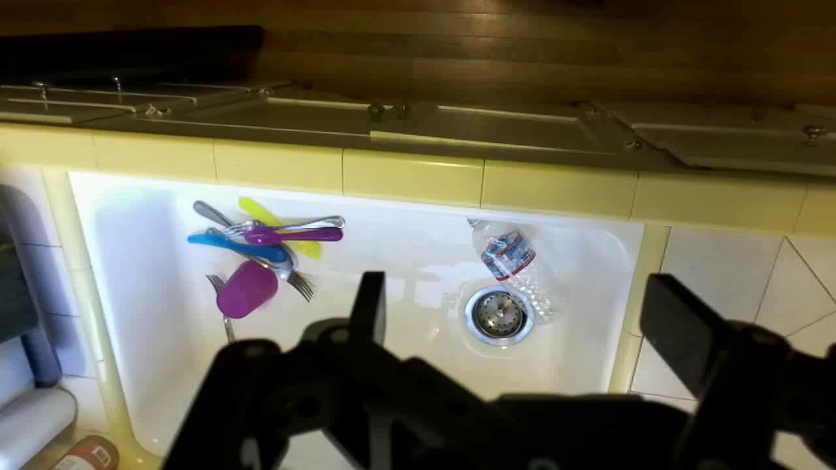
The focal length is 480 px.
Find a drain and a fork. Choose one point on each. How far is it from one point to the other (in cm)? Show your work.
Drain: pixel (498, 320), depth: about 76.9 cm
Fork: pixel (233, 230), depth: about 78.4 cm
Offset in the image plane: about 45.4 cm
Depth offset = 78.4 - 76.9 = 1.5 cm
Total distance = sqrt(offset in the image plane^2 + depth offset^2) = sqrt(45.4^2 + 1.5^2) = 45.4 cm
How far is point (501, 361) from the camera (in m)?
0.796
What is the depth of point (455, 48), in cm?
131.2
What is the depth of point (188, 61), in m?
1.203
